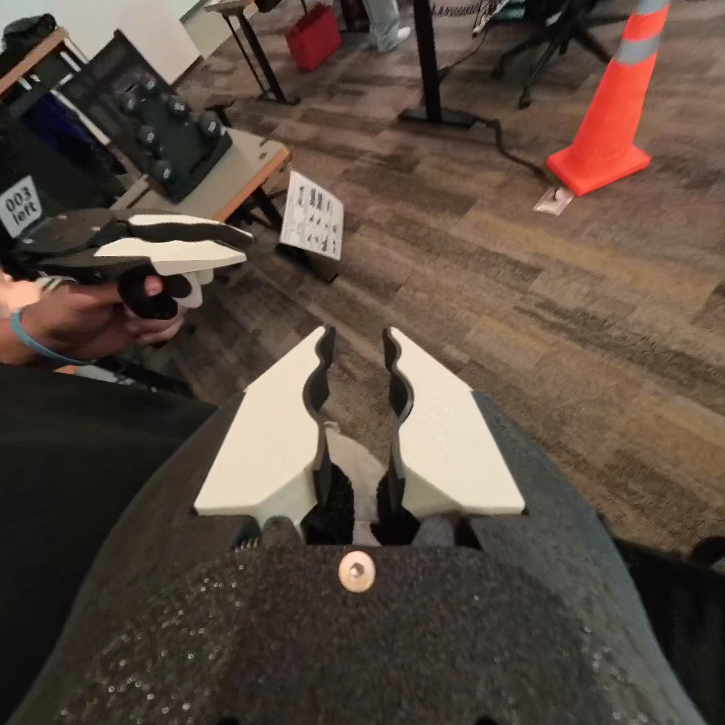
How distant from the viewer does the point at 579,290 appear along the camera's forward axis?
1219 mm

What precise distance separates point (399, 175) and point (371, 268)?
0.71m

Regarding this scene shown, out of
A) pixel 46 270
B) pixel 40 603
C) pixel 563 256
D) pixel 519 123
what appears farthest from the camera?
pixel 519 123

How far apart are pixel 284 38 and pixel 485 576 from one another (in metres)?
5.35

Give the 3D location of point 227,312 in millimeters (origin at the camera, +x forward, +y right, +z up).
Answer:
(1901, -843, 315)

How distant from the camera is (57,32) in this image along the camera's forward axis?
5.620 ft

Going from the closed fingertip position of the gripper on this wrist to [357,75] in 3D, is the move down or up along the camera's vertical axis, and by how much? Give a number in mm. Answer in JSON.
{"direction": "up", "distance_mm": 2440}

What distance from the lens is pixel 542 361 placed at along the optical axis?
115.9 cm

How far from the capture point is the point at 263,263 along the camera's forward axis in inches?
77.94

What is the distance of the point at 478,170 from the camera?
1671 mm

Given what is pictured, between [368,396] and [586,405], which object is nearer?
[586,405]

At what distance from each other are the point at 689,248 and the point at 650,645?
1.68 metres

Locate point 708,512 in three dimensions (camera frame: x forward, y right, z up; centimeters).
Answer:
(84.8, 96.6, -41.9)

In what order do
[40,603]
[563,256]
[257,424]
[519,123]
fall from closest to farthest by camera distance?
[257,424]
[40,603]
[563,256]
[519,123]

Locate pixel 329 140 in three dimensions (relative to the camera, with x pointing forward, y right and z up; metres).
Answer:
(2.329, -0.256, 1.702)

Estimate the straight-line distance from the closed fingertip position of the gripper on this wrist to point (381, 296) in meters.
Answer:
1.43

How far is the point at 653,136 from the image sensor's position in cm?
138.7

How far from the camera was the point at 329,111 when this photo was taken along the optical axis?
8.274ft

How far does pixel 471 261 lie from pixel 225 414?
155.2 cm

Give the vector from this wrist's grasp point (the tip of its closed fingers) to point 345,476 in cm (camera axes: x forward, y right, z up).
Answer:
(12.9, -1.5, -12.1)

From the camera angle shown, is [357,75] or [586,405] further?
[357,75]

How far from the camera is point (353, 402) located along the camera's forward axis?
1.36m

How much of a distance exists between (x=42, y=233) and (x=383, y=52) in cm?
353.2

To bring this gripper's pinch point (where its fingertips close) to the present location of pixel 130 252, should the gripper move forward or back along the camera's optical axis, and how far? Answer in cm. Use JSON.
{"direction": "forward", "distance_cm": 7.0}

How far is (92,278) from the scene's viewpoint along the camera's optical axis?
218 mm

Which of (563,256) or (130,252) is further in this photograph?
(563,256)

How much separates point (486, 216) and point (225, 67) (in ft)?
15.16
